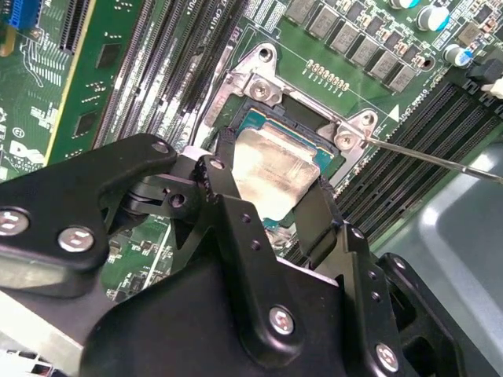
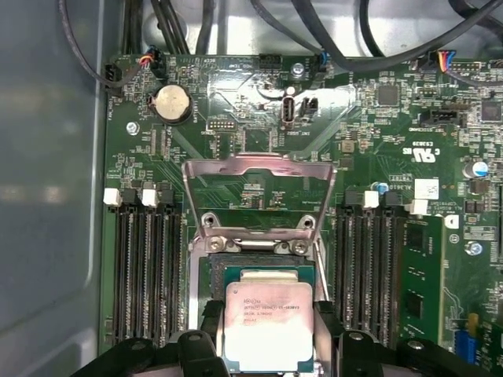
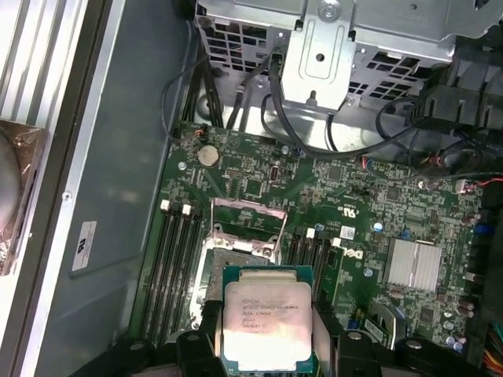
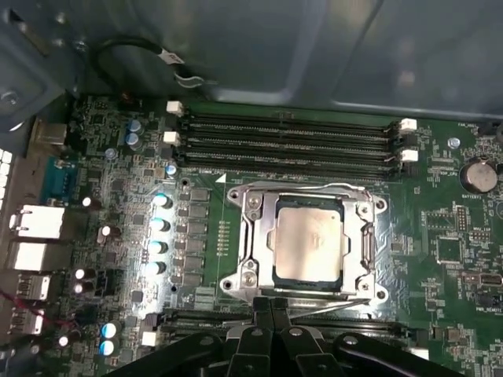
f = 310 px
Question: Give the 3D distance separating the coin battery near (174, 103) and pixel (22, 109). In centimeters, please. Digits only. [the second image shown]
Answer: 7.4

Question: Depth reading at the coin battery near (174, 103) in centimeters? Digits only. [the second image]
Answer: 17.5

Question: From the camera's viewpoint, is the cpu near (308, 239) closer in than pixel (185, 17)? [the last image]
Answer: No.

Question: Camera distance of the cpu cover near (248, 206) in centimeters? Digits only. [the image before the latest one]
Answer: 29.9

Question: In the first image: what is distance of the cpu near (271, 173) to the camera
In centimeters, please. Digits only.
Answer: 14.5

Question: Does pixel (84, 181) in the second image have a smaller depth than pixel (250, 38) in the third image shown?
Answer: Yes.

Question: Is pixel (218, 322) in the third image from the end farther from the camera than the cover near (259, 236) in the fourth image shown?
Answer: No.

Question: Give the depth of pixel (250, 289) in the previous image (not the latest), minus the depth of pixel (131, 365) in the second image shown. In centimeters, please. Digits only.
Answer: 6.0

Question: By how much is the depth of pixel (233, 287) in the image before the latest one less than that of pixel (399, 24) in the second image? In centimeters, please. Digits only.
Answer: 3.7

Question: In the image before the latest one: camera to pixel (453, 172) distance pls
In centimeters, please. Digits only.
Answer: 29.7

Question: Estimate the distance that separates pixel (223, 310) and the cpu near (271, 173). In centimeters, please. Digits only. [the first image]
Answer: 8.7

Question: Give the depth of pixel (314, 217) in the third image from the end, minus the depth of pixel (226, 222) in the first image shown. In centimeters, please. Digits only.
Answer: 9.4

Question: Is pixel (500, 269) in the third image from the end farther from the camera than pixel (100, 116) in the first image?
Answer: Yes.

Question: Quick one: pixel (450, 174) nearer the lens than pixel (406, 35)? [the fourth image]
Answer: No.

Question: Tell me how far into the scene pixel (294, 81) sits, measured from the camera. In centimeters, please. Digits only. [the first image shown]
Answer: 13.4

